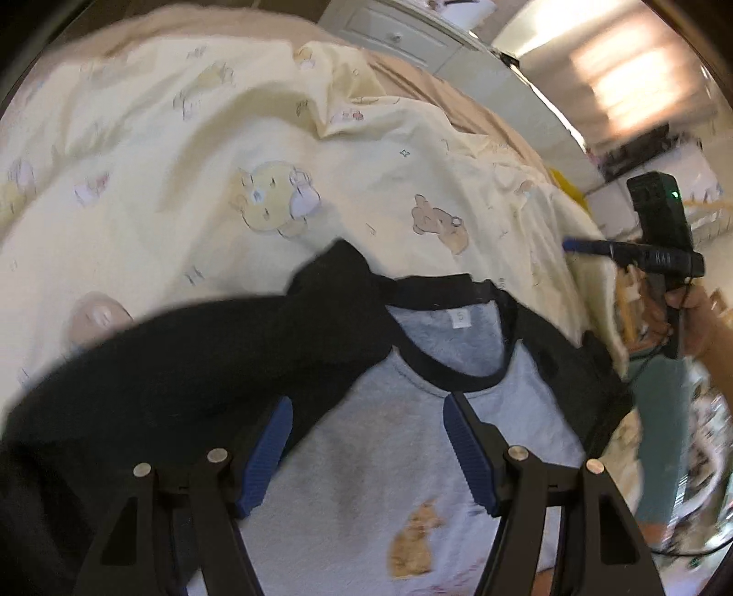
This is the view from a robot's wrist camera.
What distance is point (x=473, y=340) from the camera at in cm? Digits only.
22.6
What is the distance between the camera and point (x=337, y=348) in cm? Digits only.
15.3
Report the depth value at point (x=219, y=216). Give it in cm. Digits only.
15.0
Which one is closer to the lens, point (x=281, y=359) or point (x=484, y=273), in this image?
point (x=281, y=359)
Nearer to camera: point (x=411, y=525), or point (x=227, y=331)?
point (x=227, y=331)
